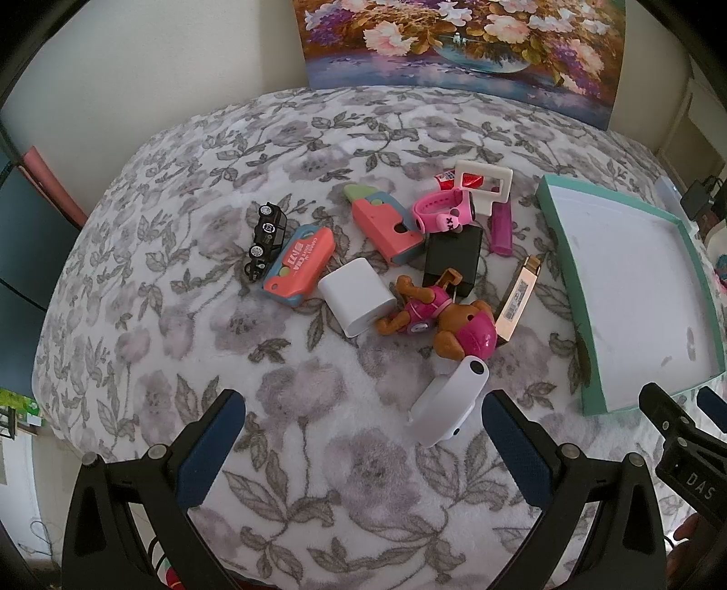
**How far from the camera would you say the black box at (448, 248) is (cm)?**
The distance from the camera to the black box at (448, 248) is 19.6 centimetres.

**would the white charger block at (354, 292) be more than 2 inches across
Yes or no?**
no

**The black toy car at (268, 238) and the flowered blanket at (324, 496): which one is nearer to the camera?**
Out of the black toy car at (268, 238) and the flowered blanket at (324, 496), closest to the camera is the flowered blanket.

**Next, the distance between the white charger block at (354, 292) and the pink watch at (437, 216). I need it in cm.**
Straight-line distance, the white charger block at (354, 292) to the pink watch at (437, 216): 8.2 centimetres.

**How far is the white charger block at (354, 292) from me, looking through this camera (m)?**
Seen from the camera, the white charger block at (354, 292) lies at a depth of 0.191 metres.

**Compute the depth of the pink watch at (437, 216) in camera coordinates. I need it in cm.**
From where the picture was taken, the pink watch at (437, 216) is about 18.8 centimetres away.

